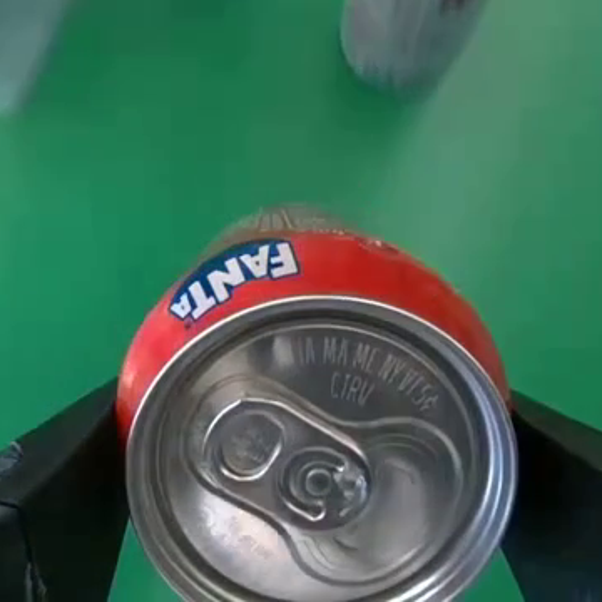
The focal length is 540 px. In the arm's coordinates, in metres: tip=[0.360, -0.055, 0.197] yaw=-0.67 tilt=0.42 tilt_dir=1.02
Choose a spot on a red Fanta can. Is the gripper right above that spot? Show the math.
Red Fanta can: pixel (316, 438)
Spot straight below the gripper: (305, 400)
Offset right in the image ≈ 0.001 m
Offset up in the image ≈ -0.002 m
Image right, in the arm's axes = (cos(yaw), sin(yaw)) = (cos(-0.67), sin(-0.67)) = (0.784, -0.621)
Image up, in the arm's axes = (-sin(yaw), cos(yaw)) = (0.621, 0.784)
Move = offset right × image right + offset up × image up = 0.001 × (0.784, -0.621) + (-0.002) × (0.621, 0.784) = (0.000, -0.002) m
Target = tip + move = (0.360, -0.055) + (0.000, -0.002) = (0.360, -0.057) m
Length of the move = √(0.000² + (-0.002)²) = 0.002 m
Lined up (within 0.02 m)? 0.002 < 0.02, so yes
